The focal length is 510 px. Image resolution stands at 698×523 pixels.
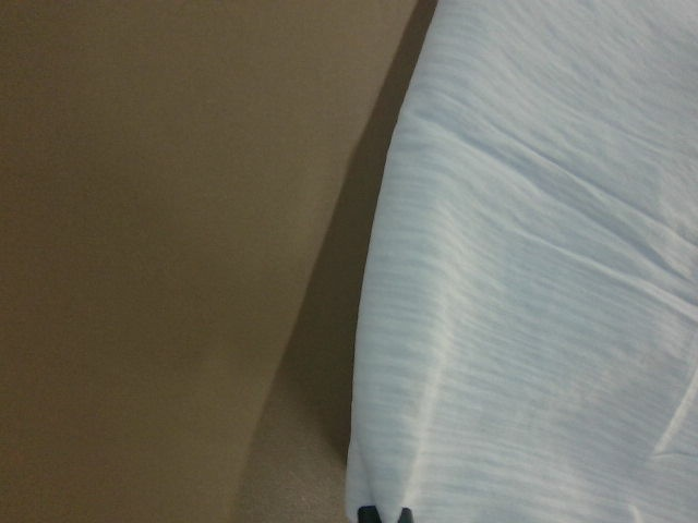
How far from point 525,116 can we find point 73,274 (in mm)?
170

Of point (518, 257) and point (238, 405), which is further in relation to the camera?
point (518, 257)

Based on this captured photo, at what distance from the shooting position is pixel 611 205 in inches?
8.23

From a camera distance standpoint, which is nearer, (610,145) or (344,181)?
(344,181)

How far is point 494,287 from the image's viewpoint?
0.636 feet

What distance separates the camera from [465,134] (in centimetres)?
18.9

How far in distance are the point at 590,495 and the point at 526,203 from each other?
126mm

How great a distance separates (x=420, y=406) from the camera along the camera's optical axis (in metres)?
0.169

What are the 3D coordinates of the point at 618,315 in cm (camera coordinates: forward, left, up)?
(21.0, -11.2, -2.1)

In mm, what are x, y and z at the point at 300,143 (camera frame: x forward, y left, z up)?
(178, 17, 43)

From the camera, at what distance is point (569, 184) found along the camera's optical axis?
0.667 ft

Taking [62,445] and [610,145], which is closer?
[62,445]

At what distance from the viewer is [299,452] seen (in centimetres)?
18.1

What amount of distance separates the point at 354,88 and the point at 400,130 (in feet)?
0.073

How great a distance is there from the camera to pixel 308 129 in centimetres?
17.9

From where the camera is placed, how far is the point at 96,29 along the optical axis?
0.525ft

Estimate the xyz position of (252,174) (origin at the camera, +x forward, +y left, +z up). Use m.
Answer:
(0.174, 0.033, 0.031)

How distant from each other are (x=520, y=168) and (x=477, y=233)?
32mm

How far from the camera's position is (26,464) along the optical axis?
0.158m

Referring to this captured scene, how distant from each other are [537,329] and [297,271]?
3.83 inches

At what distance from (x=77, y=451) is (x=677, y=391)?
238 millimetres
